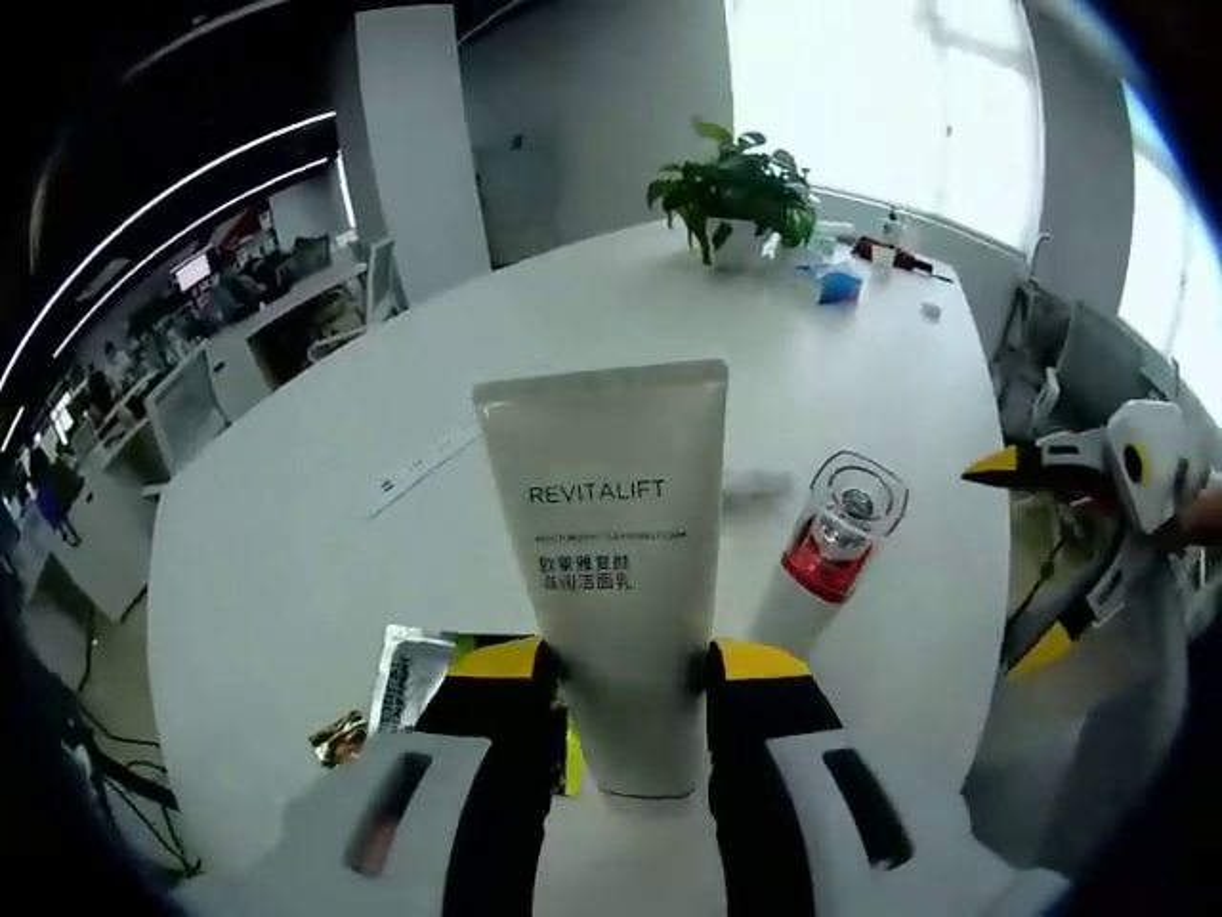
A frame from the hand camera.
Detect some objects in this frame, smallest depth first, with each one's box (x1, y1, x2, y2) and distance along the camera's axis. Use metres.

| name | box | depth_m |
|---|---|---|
| red and white bottle | [752, 449, 909, 657] | 0.132 |
| gold candy wrapper | [309, 711, 369, 768] | 0.194 |
| office desk | [149, 224, 1008, 869] | 0.231 |
| silver foil packet | [369, 625, 454, 734] | 0.249 |
| blue plastic package | [819, 269, 863, 304] | 0.657 |
| green potted plant | [647, 120, 817, 269] | 0.680 |
| computer monitor | [365, 239, 395, 325] | 1.426 |
| office chair | [307, 239, 407, 365] | 1.564 |

